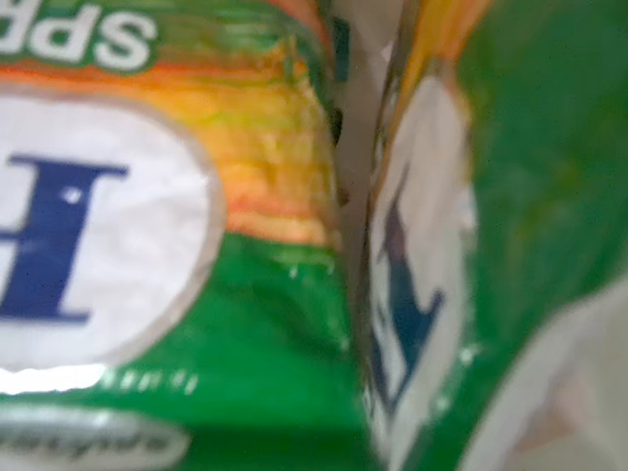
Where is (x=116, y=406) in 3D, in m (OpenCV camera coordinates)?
(-0.021, 0.017, 0.068)

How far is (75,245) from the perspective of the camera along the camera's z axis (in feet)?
0.24

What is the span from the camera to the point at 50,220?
7.3 centimetres

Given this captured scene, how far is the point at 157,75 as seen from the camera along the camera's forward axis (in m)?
0.08

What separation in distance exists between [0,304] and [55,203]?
0.01 metres

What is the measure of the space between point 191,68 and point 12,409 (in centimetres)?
4.6

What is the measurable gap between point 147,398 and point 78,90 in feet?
0.13

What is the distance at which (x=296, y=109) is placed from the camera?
88mm

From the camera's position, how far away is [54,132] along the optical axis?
0.254 ft

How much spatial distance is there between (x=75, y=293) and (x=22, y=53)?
34mm

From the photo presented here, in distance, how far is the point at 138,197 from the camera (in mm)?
75

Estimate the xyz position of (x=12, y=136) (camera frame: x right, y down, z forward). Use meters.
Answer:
(-0.037, -0.012, 0.077)

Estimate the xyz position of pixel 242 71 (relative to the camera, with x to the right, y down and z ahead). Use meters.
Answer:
(-0.010, -0.023, 0.086)

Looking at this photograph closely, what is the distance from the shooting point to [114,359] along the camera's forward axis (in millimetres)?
68

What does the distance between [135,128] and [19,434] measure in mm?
36

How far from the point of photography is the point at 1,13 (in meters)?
0.09

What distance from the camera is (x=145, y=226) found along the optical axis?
0.07 metres
